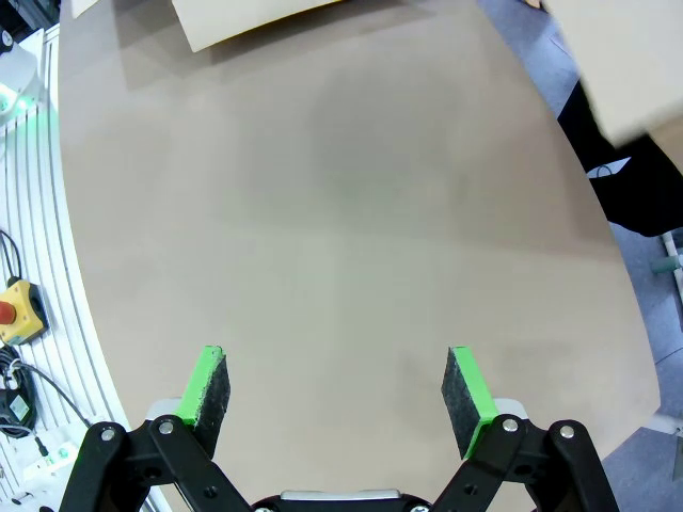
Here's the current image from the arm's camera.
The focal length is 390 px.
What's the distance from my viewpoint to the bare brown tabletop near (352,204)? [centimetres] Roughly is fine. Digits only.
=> 39
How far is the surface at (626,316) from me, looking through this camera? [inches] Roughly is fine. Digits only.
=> 15
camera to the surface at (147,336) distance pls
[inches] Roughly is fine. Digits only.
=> 14
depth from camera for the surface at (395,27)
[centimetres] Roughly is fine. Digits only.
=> 42
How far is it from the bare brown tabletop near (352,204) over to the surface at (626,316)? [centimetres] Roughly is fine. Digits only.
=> 37
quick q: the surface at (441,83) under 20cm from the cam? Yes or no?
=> No
